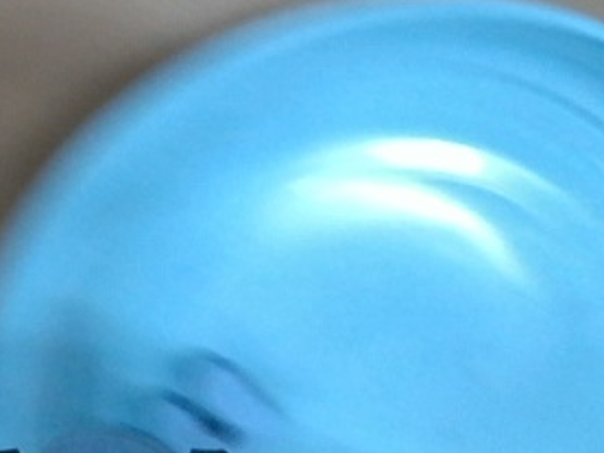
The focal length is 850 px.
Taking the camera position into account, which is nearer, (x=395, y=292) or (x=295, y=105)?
(x=295, y=105)

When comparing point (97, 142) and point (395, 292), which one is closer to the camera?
point (97, 142)

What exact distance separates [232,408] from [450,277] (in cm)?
5.9

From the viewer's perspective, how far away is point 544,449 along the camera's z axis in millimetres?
219

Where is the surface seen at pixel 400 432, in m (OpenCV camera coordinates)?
(0.023, 0.049, 0.210)

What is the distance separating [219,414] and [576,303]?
0.289 ft

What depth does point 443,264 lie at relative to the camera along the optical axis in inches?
8.02

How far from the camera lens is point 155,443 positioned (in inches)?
5.66

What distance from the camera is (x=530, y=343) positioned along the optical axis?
0.212 metres

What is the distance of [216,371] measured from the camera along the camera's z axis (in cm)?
19.7

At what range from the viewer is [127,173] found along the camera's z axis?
6.81 inches

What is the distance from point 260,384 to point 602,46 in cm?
10.4

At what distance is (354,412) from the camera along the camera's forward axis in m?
0.207

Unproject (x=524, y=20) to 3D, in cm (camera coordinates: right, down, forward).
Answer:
(4.4, -4.2, 17.7)

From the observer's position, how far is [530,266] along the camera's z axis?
0.208 metres

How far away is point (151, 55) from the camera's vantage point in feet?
0.602

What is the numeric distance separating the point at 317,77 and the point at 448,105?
0.031m

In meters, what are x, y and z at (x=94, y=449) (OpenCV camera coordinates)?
(-0.034, 0.037, 0.138)

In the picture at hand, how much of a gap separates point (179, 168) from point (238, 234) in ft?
0.071

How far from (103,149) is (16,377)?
0.055 meters
